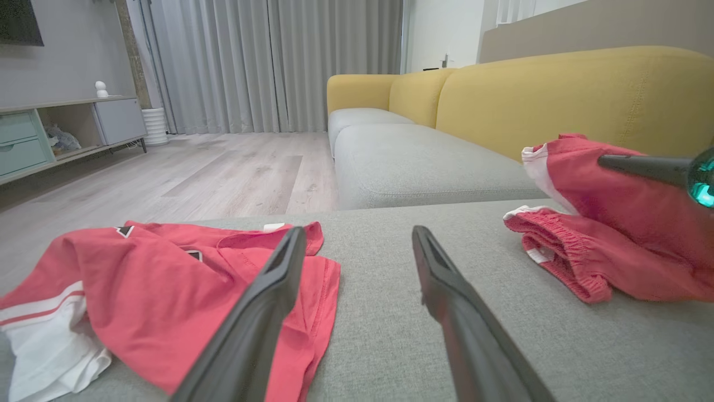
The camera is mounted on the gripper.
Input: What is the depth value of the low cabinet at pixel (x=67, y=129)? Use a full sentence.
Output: The distance from the camera to the low cabinet at pixel (x=67, y=129) is 1.89m.
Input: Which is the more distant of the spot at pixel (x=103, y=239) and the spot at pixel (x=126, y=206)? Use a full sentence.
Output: Out of the spot at pixel (x=103, y=239) and the spot at pixel (x=126, y=206), the one further from the camera is the spot at pixel (x=126, y=206).
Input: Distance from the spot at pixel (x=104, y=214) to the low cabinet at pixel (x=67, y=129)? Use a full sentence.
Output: The straight-line distance between the low cabinet at pixel (x=67, y=129) and the spot at pixel (x=104, y=214) is 1.25m.
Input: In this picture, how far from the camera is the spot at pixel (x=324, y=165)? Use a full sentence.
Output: The depth of the spot at pixel (x=324, y=165) is 2.05m.
